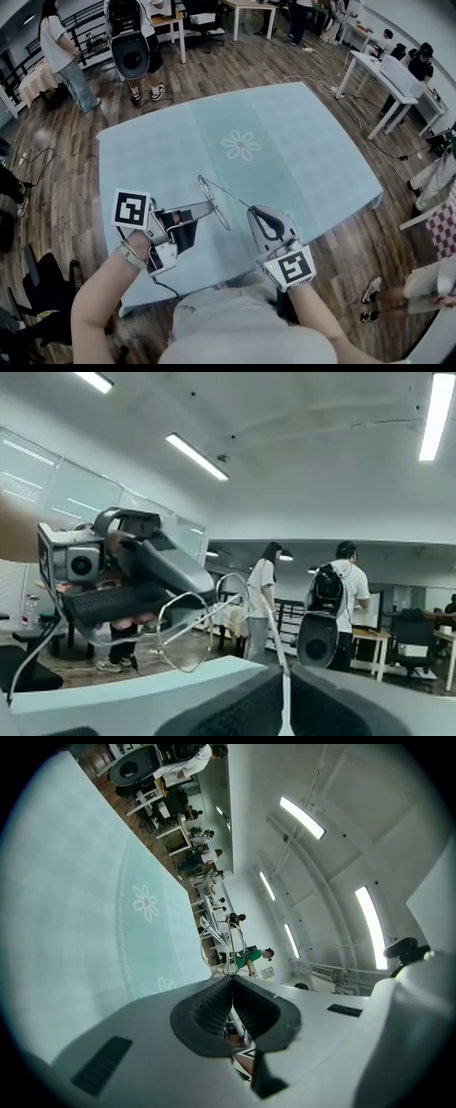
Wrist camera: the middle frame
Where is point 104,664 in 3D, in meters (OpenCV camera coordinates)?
(-1.408, 1.176, 2.144)

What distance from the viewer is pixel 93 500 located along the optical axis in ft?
12.165

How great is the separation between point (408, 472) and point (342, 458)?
126.2 centimetres

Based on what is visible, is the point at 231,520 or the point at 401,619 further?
the point at 231,520

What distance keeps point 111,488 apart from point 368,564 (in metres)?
6.789

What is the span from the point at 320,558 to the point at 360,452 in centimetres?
319.9

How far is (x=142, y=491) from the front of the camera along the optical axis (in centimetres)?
439.1

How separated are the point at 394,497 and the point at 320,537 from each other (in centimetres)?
153.4

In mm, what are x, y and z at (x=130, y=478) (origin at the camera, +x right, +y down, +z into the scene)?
(-1981, -1487, 4170)

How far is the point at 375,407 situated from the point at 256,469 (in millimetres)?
2723

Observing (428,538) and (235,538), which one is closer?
(428,538)

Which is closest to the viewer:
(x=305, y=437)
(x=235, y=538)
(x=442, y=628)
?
(x=442, y=628)

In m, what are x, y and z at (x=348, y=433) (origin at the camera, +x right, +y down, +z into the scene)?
(1.853, -2.041, 2.851)

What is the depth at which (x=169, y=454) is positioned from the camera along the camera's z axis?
4.590m

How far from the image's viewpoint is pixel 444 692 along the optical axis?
1.373m

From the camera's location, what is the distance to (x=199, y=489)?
5.405 meters

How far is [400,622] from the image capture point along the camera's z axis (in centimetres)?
221.9

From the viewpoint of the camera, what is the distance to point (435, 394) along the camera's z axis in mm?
975

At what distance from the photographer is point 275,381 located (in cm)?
252.8

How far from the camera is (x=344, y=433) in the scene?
114.00 inches

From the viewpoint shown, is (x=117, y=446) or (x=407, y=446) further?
(x=117, y=446)

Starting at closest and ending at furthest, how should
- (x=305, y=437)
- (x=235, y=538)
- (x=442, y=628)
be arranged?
(x=442, y=628), (x=305, y=437), (x=235, y=538)

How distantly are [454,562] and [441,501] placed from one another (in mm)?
3352
